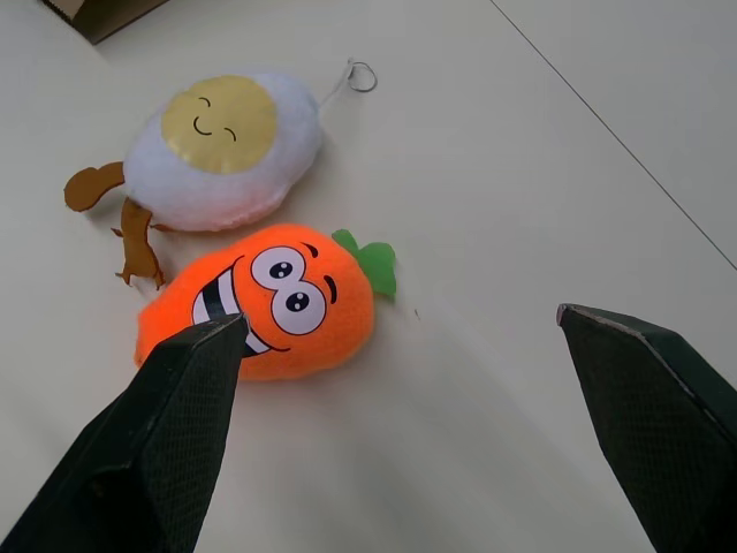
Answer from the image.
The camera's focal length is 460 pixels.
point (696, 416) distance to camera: 6 centimetres
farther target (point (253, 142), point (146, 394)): Point (253, 142)
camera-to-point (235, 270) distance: 18 centimetres
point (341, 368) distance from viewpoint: 20 centimetres
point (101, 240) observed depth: 20 centimetres
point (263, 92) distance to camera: 20 centimetres
